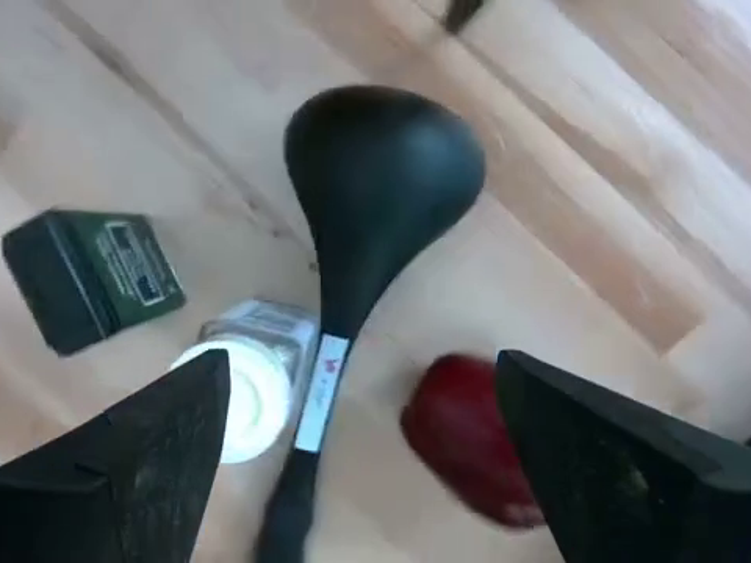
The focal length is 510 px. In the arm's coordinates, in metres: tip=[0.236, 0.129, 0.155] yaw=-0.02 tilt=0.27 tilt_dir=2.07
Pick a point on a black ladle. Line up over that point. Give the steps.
Black ladle: at (379, 157)
Spot straight below the gripper: (378, 292)
Gap right in the image ≈ -0.001 m
Gap up in the image ≈ 0.060 m
Image right, in the arm's axes = (cos(yaw), sin(yaw)) = (cos(-0.02), sin(-0.02)) = (1.000, -0.020)
Image up, in the arm's axes = (-sin(yaw), cos(yaw)) = (0.020, 1.000)
Move = gap right × image right + gap up × image up = -0.001 × (1.000, -0.020) + 0.060 × (0.020, 1.000) = (0.000, 0.060) m
New position = tip + move = (0.236, 0.129) + (0.000, 0.060) = (0.236, 0.189) m
Distance to move = √(0.000² + 0.060²) = 0.060 m
Lined up before moving (within 0.02 m)? 0.060 ≥ 0.02, so no
